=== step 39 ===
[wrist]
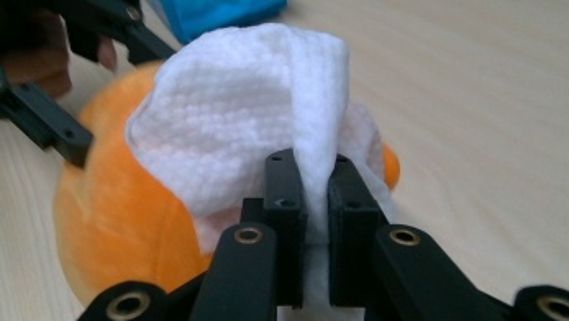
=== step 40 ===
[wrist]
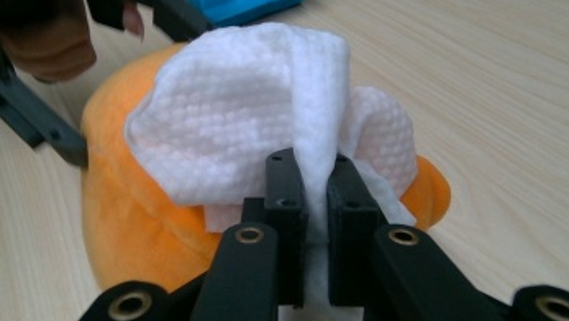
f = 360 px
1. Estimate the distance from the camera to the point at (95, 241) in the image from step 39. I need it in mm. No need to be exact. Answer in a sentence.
The depth at the point at (95, 241) in the image from step 39 is 102 mm.
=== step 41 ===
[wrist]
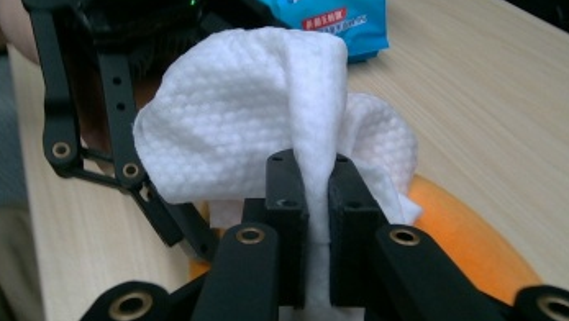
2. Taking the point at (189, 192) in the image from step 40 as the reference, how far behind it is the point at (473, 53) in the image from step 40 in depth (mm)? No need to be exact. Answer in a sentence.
Along the depth axis, the point at (473, 53) in the image from step 40 lies beyond the point at (189, 192) in the image from step 40 by 191 mm.
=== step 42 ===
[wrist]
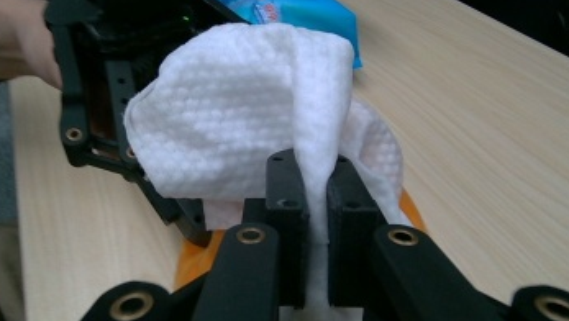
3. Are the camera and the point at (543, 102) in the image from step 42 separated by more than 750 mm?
Nope.
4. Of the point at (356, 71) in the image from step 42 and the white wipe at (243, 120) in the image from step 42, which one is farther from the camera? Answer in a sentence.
In terms of distance to the camera, between the white wipe at (243, 120) in the image from step 42 and the point at (356, 71) in the image from step 42 the larger belongs to the point at (356, 71) in the image from step 42.
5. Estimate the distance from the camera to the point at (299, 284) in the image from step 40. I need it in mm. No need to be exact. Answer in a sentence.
Relative to the camera, the point at (299, 284) in the image from step 40 sits at a depth of 77 mm.
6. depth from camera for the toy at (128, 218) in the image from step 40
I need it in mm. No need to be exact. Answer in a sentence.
The z-distance from the camera to the toy at (128, 218) in the image from step 40 is 101 mm.
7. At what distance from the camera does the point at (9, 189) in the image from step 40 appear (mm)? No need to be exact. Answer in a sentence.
The z-distance from the camera to the point at (9, 189) in the image from step 40 is 221 mm.
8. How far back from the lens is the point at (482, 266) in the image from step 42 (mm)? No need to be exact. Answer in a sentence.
The point at (482, 266) in the image from step 42 has a depth from the camera of 248 mm.
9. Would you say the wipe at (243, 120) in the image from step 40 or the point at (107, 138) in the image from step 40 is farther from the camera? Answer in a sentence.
Of the pair the wipe at (243, 120) in the image from step 40 and the point at (107, 138) in the image from step 40, the one farther out is the point at (107, 138) in the image from step 40.
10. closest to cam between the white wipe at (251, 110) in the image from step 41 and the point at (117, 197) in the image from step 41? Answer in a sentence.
Looking at the white wipe at (251, 110) in the image from step 41 and the point at (117, 197) in the image from step 41, what sits nearer the lens is the white wipe at (251, 110) in the image from step 41.
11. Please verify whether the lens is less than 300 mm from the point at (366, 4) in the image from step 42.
Nope.
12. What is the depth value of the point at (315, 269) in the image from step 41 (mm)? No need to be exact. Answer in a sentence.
The camera sees the point at (315, 269) in the image from step 41 at a depth of 84 mm.
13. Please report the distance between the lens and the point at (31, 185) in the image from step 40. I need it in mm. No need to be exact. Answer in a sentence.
The range from the camera to the point at (31, 185) in the image from step 40 is 221 mm.
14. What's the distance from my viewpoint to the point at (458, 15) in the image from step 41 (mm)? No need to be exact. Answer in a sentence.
The depth at the point at (458, 15) in the image from step 41 is 460 mm.
